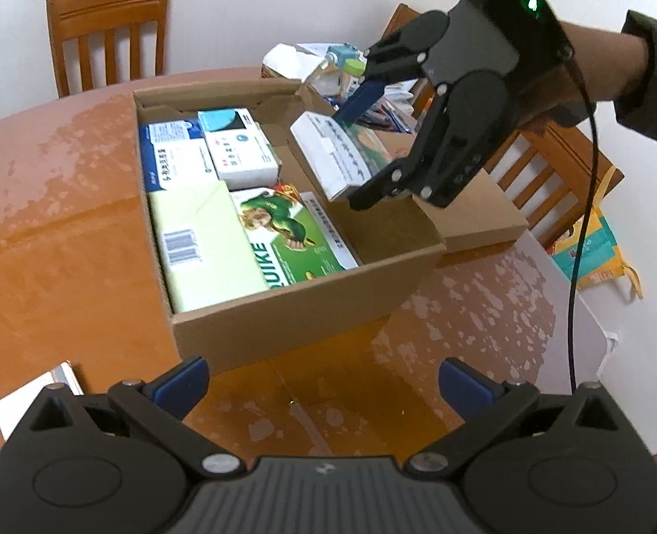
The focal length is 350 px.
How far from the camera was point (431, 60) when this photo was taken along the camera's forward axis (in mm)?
195

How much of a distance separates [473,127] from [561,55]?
0.235ft

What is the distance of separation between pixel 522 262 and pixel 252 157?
1.352 ft

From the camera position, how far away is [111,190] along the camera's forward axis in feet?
1.163

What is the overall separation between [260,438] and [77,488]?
9.07 inches

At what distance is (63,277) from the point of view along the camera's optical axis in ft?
0.906

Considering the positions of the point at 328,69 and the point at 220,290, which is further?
the point at 328,69

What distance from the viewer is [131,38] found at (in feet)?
2.590

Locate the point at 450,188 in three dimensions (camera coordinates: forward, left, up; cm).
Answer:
(19.1, -7.0, 4.5)

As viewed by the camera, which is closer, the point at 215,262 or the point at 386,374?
the point at 215,262

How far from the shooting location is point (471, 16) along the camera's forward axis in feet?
0.534

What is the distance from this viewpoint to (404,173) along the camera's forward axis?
206 mm

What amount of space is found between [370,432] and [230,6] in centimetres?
125.5

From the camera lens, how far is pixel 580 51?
0.151 m

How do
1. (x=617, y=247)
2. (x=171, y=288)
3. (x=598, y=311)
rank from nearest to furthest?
(x=171, y=288) → (x=617, y=247) → (x=598, y=311)

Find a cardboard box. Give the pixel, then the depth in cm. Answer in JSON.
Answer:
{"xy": [310, 317], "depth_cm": 25.8}

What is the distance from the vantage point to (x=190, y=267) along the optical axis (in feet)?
0.771

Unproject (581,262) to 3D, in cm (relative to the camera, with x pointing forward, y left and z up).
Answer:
(80.2, -70.3, 1.9)
